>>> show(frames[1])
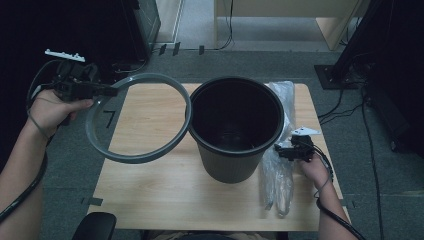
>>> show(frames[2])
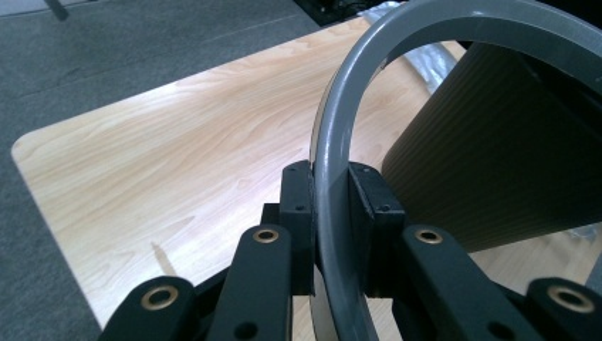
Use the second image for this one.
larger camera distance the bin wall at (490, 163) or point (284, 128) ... Point (284, 128)
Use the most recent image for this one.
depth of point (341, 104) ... 105 mm
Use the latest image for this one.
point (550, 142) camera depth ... 225 mm
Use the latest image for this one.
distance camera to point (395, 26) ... 130 mm
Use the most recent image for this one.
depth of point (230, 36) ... 1449 mm
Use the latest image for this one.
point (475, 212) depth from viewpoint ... 321 mm
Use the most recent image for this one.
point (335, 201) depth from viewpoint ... 91 mm
